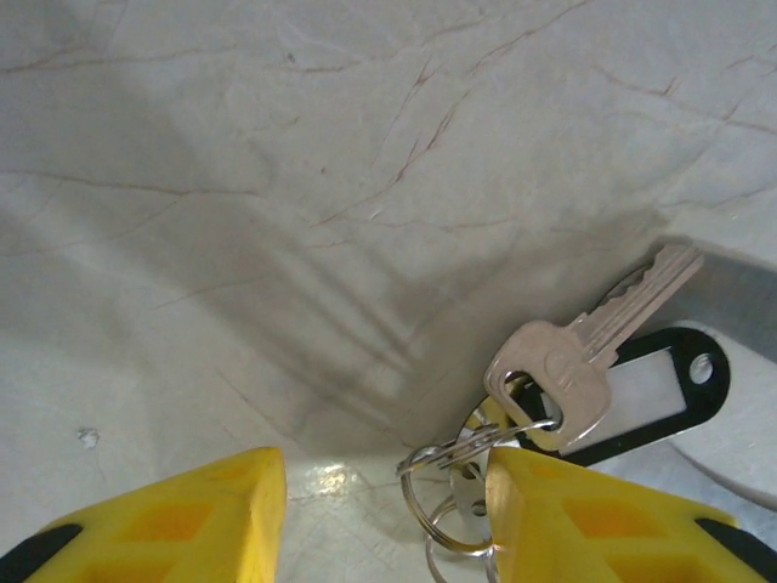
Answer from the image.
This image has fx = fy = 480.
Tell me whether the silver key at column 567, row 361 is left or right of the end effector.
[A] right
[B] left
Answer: A
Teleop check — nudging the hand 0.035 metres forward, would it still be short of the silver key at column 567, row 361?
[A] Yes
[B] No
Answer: B
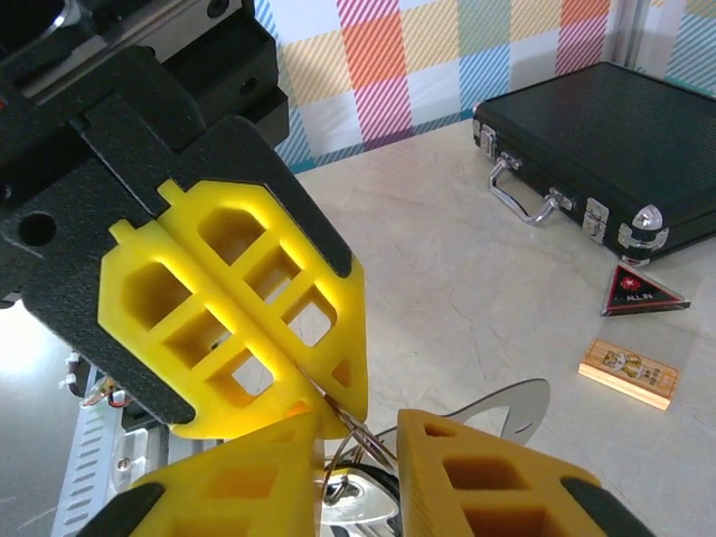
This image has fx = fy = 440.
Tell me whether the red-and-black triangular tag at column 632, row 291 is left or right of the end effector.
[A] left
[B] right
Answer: B
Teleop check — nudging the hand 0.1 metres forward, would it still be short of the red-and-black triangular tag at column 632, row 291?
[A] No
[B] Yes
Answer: B
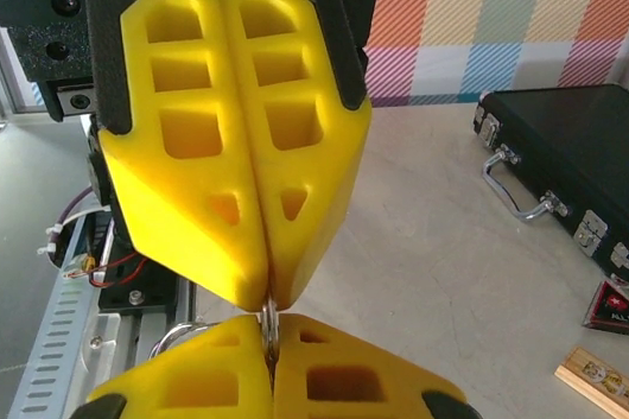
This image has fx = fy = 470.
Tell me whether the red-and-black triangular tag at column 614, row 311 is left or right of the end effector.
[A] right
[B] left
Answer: A
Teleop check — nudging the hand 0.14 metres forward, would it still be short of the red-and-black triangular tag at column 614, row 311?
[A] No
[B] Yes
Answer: B
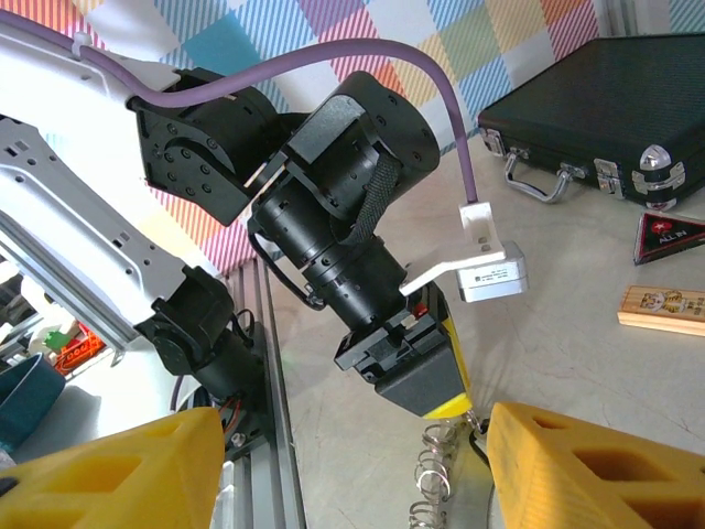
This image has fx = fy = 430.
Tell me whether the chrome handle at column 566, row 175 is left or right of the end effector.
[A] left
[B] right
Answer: B
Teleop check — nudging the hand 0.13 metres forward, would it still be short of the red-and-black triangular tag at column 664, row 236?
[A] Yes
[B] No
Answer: A
